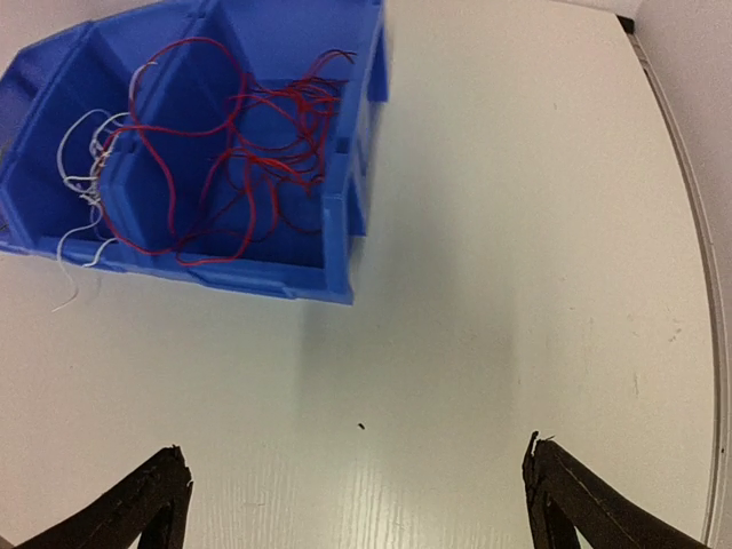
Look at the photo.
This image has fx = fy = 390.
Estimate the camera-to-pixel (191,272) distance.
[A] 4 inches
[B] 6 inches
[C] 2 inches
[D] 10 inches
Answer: [D] 10 inches
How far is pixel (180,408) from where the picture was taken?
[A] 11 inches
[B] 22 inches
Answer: [A] 11 inches
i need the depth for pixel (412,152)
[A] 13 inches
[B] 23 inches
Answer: [A] 13 inches
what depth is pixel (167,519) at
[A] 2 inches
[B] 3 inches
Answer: [B] 3 inches
